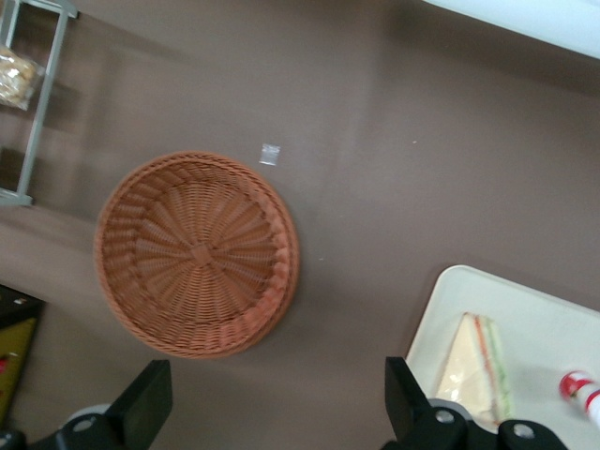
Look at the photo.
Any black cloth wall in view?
no

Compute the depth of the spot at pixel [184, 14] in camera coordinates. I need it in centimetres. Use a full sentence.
Measured from the camera, the spot at pixel [184, 14] is 54.8 centimeters away.

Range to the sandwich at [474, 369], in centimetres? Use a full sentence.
The sandwich at [474, 369] sits 54.5 centimeters from the camera.

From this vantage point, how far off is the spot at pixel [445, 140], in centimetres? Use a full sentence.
The spot at pixel [445, 140] is at a depth of 53.5 centimeters.

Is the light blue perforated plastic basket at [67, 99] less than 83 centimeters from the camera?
I'd need a view that shows the light blue perforated plastic basket, and this one doesn't.

